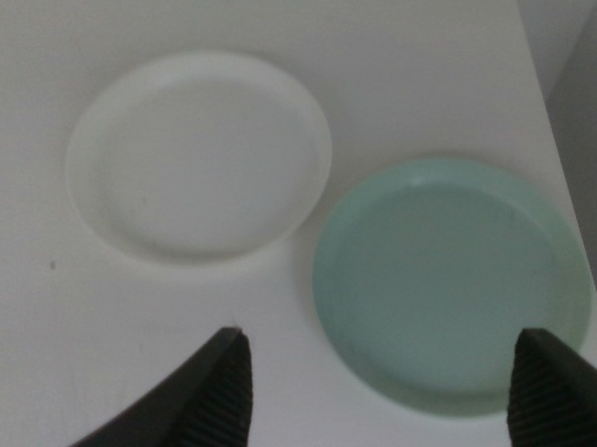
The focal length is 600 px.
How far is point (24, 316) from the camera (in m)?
0.40
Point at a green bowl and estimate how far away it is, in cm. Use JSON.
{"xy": [450, 278], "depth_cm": 41.7}
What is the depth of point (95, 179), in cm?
44.4
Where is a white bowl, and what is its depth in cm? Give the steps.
Position in the image: (200, 152)
Edges: (66, 158), (331, 158)
Span in the image = 331 − 66 = 265 px
Physical span ≈ 19.6 cm
Depth = focal length × physical span ÷ span in the image = 600 × 19.6 ÷ 265 = 44.4 cm
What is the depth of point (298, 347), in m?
0.40
